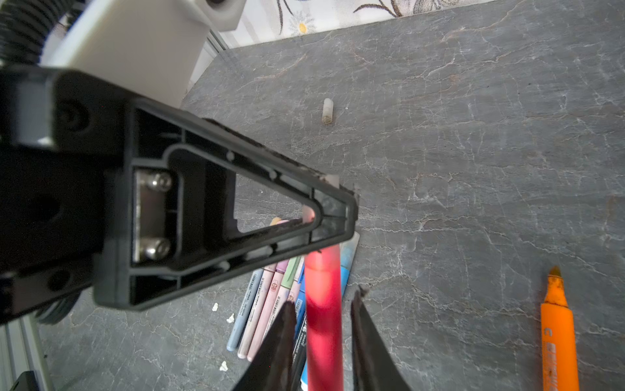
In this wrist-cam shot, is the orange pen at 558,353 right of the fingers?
yes
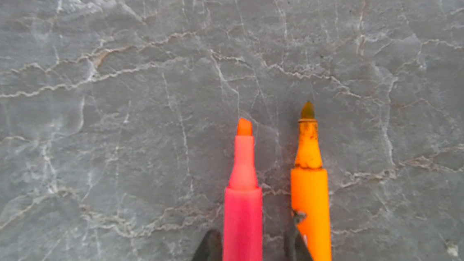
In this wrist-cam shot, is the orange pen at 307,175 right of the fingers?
yes
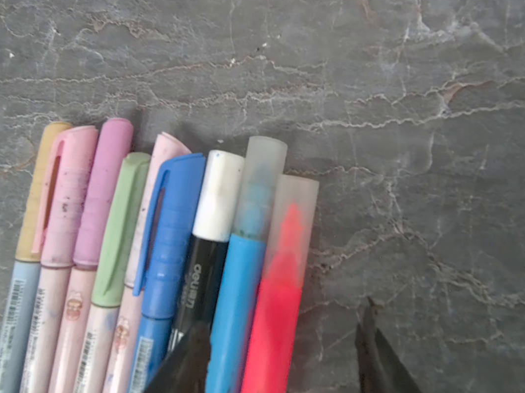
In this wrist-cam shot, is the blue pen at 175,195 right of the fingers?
no
